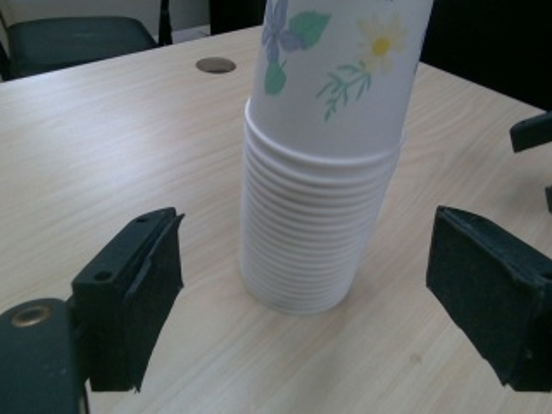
### What's the camera depth reading for pixel (66, 233)? (in centimeters) Roughly is fine.
24 centimetres

### what is distance of pixel (485, 168) to the camera
(in centimeters) Roughly is fine.
35 centimetres

### Distance of pixel (147, 144) from the lens? (in centimeters) Roughly is fine.
33 centimetres

### Camera-wise, pixel (52, 325) or pixel (187, 169), which is closer?
pixel (52, 325)

### Relative to the camera, is pixel (11, 192) nearer than pixel (313, 209)? Answer yes or no.
no

### From pixel (66, 233), how far is pixel (313, 209)? (in centimeters) Roughly is fine.
17 centimetres

